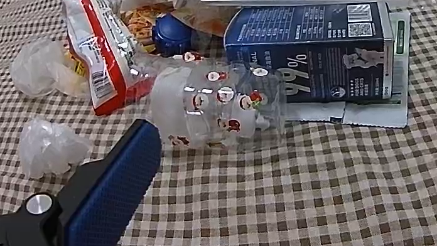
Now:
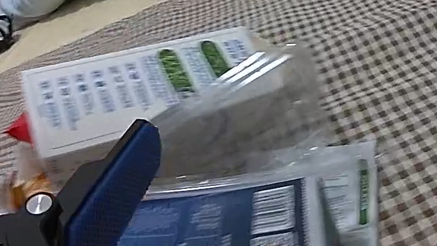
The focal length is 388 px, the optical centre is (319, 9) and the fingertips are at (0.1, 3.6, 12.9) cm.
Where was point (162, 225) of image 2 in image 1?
[281, 17]
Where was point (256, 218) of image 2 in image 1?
[349, 15]
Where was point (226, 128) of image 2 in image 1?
out of view
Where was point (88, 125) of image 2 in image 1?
out of view
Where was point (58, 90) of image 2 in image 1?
out of view
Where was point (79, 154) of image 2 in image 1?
out of view
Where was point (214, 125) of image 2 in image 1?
out of view
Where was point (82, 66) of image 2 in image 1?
out of view
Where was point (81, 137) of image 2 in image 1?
out of view
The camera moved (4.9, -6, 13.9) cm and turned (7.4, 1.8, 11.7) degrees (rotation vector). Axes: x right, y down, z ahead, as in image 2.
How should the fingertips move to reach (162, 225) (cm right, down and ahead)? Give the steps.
In image 1: (281, 17)
Lens distortion: too large to triangulate
Depth ≈ 16.9 cm
Right of the camera ≈ -8.2 cm
Down from the camera ≈ 11.4 cm
Offset = (right, down, depth) - fingertips = (-8.2, 11.4, 16.9) - (0.1, 3.6, 12.9) = (-8.3, 7.8, 4.0) cm
If I closed now, would that point be between the fingertips? no
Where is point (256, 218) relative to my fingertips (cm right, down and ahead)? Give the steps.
In image 1: (349, 15)
Lens distortion: too large to triangulate
Depth ≈ 16.7 cm
Right of the camera ≈ -3.0 cm
Down from the camera ≈ 10.1 cm
Offset = (right, down, depth) - fingertips = (-3.0, 10.1, 16.7) - (0.1, 3.6, 12.9) = (-3.1, 6.5, 3.8) cm
If I closed now, would that point be between the fingertips? no
